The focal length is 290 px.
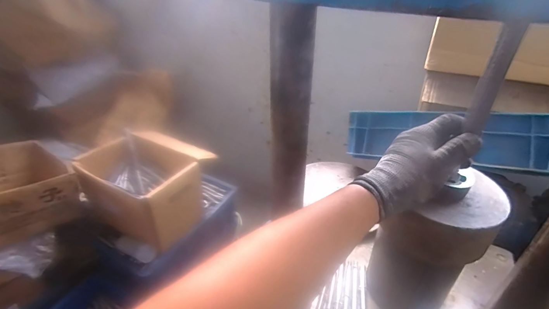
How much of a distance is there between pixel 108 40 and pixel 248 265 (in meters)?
1.317

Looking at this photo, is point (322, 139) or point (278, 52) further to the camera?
point (322, 139)

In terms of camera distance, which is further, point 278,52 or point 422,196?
point 278,52

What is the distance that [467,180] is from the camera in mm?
371

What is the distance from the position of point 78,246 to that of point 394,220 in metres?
0.811

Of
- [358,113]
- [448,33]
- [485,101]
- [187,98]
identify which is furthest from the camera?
[187,98]

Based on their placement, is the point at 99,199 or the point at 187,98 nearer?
the point at 99,199

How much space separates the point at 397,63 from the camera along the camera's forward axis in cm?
88.2

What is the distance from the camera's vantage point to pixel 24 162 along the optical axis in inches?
32.24

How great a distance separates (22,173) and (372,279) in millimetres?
968

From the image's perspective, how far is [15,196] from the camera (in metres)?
0.611

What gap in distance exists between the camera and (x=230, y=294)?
218 millimetres

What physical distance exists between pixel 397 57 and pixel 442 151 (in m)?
0.658

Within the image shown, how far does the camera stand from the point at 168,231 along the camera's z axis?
74.8 cm

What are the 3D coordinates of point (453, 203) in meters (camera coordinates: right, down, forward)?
(0.223, 0.061, 0.363)

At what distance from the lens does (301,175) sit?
0.532 metres

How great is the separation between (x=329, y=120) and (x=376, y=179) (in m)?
0.811

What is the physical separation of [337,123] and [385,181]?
78.8 centimetres

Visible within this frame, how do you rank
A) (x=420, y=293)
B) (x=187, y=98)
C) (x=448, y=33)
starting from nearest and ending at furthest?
(x=420, y=293) < (x=448, y=33) < (x=187, y=98)

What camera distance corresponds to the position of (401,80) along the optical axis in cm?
88.6

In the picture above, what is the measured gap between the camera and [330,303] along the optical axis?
0.495m

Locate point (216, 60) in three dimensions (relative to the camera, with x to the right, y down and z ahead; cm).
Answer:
(-21.5, -34.8, 108.4)

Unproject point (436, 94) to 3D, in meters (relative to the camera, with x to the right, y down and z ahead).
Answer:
(0.373, -0.138, 0.673)
